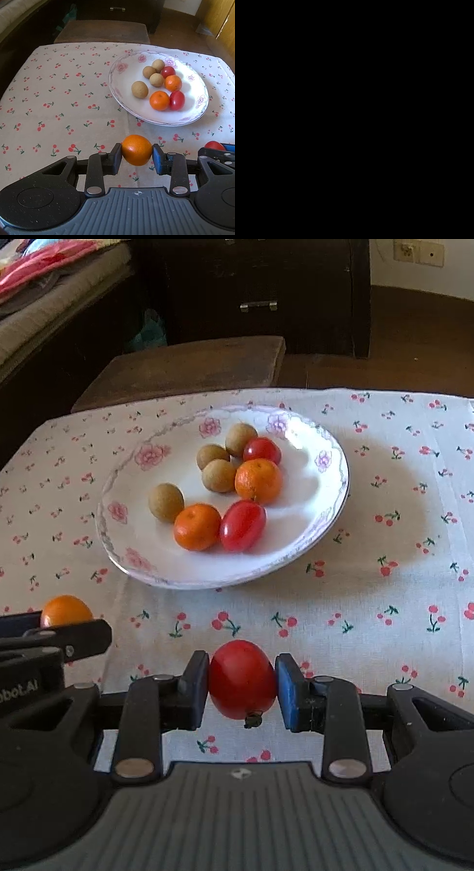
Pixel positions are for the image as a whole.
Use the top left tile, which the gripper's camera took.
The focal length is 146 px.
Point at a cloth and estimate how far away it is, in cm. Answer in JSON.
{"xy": [61, 99], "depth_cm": 22.6}
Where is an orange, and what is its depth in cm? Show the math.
Position in the image: (137, 152)
Edges: (123, 140), (149, 159)
Size in pixels = √((149 − 123)² + (159 − 140)²) = 32 px
Actual size ≈ 3.2 cm
Depth = focal length × actual size ÷ size in pixels = 146 × 3.2 ÷ 32 = 14.6 cm
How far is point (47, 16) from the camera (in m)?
0.384
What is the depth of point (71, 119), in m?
0.210
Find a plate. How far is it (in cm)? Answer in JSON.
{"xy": [200, 107], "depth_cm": 23.6}
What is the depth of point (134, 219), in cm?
4.4
